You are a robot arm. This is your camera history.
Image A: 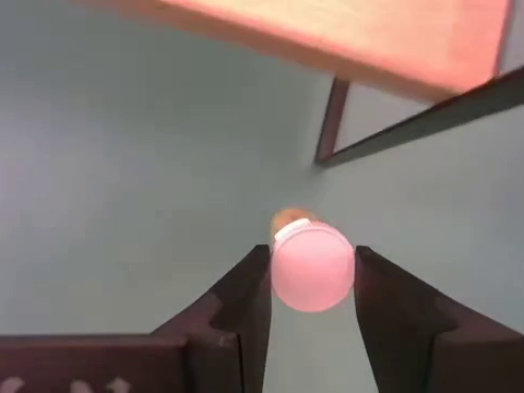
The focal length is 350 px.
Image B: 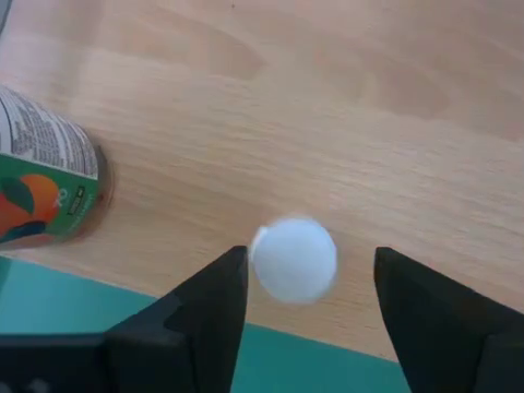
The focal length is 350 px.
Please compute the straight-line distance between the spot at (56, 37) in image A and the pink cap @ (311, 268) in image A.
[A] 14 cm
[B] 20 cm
B
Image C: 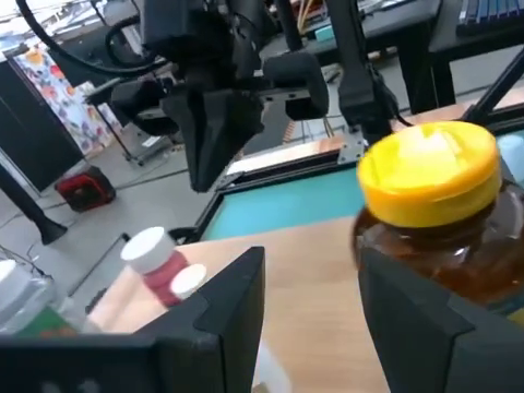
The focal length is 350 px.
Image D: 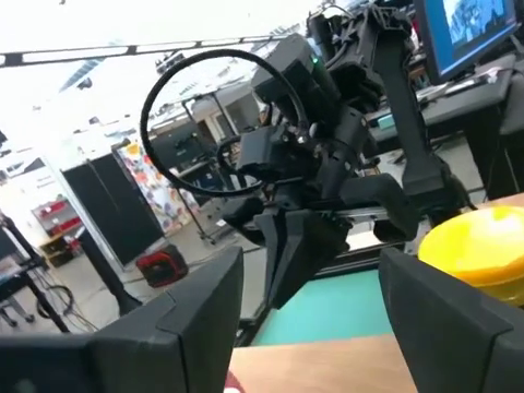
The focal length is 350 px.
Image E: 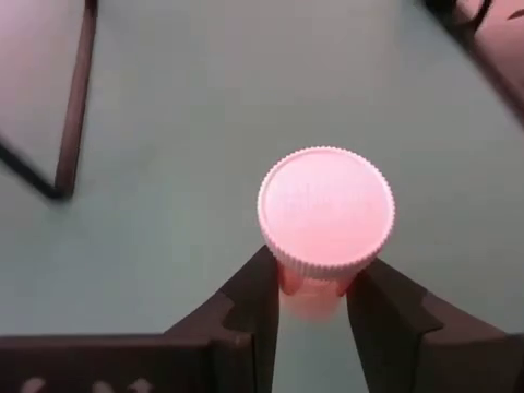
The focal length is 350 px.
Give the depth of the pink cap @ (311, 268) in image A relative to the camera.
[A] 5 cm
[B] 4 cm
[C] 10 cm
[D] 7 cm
C
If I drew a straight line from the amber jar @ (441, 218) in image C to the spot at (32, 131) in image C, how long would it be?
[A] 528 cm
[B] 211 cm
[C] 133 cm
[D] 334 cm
A
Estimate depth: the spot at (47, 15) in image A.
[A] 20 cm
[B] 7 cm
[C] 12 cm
A
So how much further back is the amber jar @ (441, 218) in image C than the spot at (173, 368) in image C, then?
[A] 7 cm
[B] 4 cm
A
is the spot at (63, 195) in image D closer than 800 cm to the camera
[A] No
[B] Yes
B
